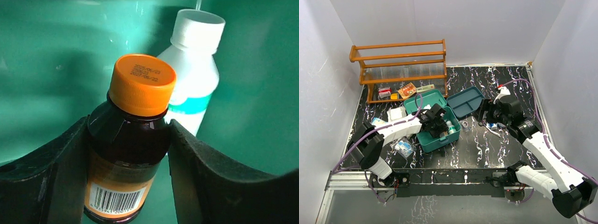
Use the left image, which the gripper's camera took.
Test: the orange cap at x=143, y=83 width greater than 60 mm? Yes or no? no
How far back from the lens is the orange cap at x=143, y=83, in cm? Looks like 9.7 cm.
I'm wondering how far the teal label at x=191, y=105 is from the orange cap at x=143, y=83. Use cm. They're about 6.8 cm apart.
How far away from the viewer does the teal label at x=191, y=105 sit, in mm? Maybe 156 mm.
